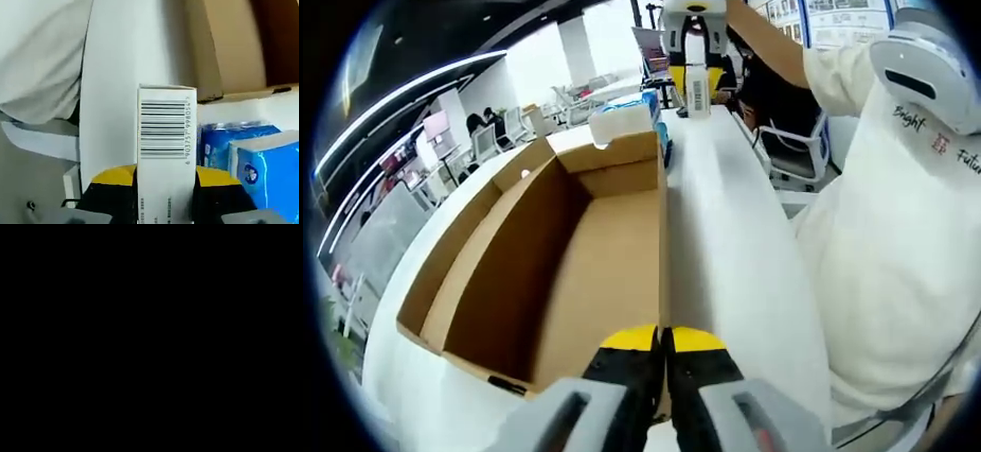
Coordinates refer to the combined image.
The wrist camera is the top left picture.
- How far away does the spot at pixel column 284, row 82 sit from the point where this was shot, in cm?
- 22.9 centimeters.
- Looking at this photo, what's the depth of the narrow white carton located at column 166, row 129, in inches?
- 3.4 inches.
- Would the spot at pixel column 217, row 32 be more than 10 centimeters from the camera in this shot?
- Yes.
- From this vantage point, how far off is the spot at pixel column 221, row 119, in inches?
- 10.0 inches.
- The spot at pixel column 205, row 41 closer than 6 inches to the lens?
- No.
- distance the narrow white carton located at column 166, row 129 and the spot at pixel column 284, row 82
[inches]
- 9.7 inches.
